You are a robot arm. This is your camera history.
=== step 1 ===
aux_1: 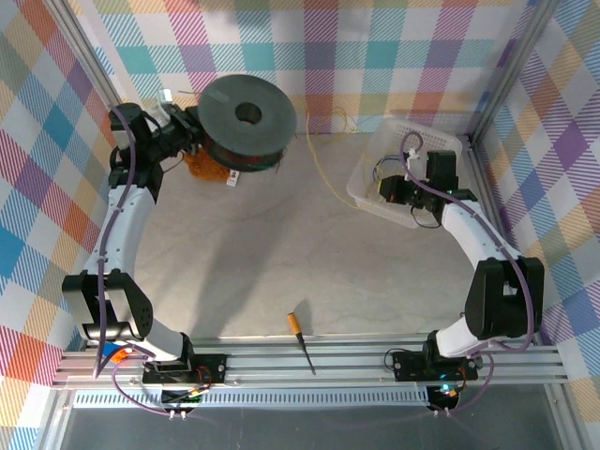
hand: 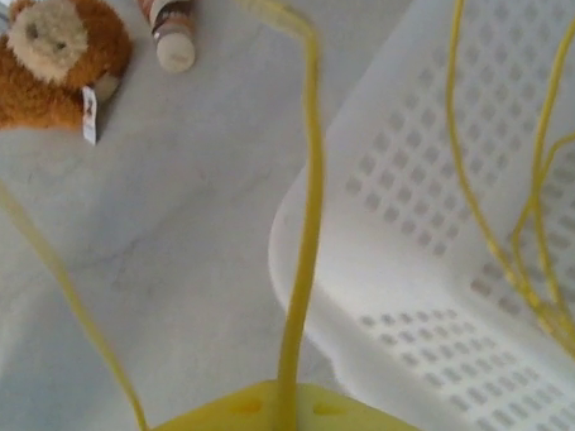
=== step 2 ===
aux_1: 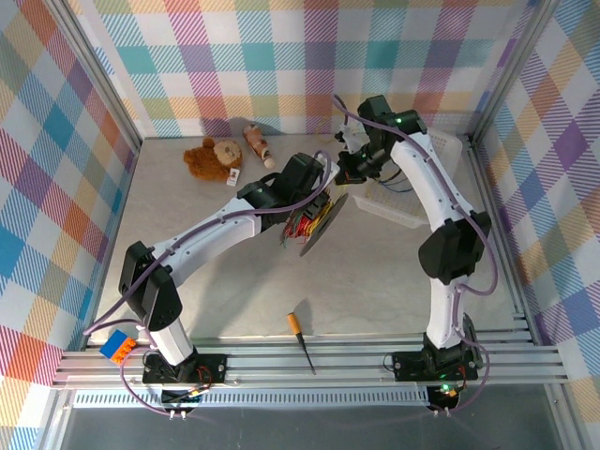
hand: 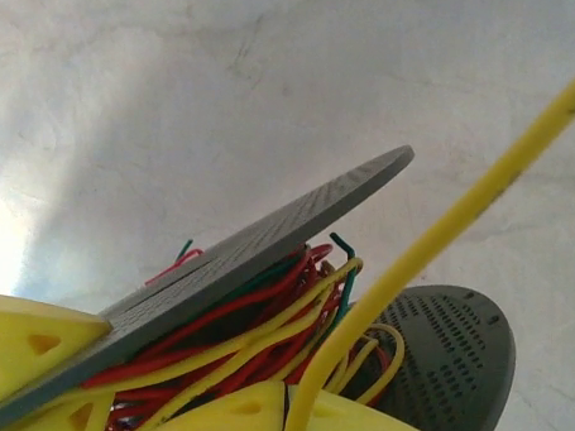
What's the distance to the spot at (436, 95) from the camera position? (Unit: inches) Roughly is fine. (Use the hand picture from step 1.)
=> It's 8 inches away.
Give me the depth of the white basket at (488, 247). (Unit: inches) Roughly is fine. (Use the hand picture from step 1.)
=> Its depth is about 10 inches.
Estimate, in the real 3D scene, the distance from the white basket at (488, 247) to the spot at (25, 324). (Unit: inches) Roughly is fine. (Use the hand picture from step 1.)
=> About 17 inches, straight-line.
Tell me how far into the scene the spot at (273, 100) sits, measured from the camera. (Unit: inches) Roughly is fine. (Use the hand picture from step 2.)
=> Somewhere near 13 inches.
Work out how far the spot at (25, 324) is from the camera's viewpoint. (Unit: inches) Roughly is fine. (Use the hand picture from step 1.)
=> Its depth is about 19 inches.
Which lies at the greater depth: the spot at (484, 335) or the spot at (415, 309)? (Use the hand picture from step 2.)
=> My answer is the spot at (415, 309).
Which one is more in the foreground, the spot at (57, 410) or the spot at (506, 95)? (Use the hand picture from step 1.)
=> Going with the spot at (506, 95).
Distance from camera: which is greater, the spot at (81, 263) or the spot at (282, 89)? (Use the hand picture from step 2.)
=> It would be the spot at (81, 263).
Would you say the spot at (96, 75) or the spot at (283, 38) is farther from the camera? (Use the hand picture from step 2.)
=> The spot at (96, 75), I'd say.
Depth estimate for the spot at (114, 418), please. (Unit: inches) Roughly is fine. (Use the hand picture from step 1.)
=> Looks like 15 inches.
